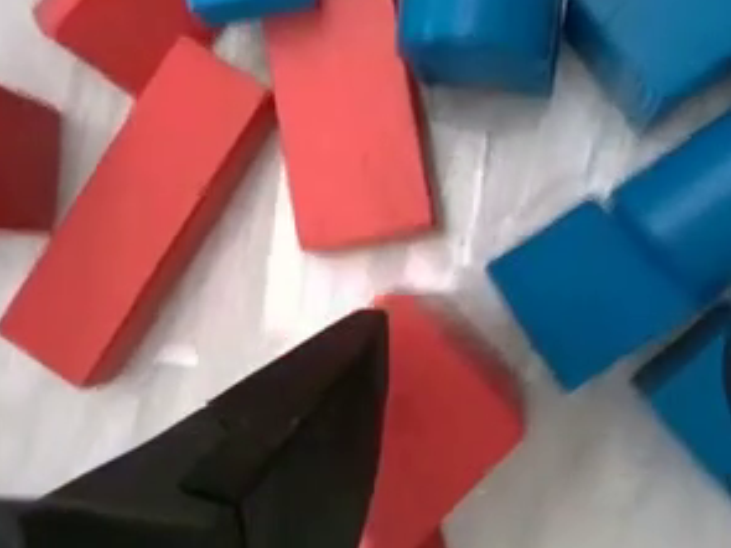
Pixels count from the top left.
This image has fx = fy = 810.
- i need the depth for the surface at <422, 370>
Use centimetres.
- 12.2 cm
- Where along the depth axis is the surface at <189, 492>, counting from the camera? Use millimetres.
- 65 mm
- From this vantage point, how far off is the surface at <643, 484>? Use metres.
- 0.171 m
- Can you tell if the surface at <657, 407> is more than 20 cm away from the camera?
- no
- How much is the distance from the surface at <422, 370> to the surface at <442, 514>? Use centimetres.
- 2.2 cm
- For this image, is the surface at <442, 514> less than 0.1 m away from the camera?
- no
